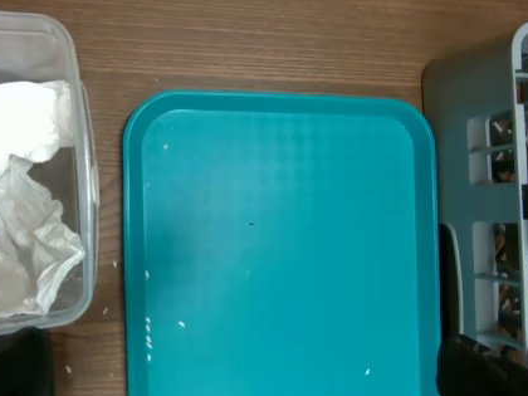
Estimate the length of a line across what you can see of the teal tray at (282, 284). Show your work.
Physical span ≈ 30.3 cm
Opposite edges: (126, 263), (436, 260)
Apparent span = sqrt((436 - 126)^2 + (263 - 260)^2) = 310 px
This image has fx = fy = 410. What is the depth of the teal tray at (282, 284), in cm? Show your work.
Depth = focal length * physical span / apparent span = 410 * 30.3 / 310 = 40.1 cm
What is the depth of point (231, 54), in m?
0.382
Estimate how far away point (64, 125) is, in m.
0.313
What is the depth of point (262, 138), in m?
0.383
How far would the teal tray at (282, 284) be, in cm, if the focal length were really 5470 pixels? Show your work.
Depth = focal length * physical span / apparent span = 5470 * 30.3 / 310 = 534.6 cm
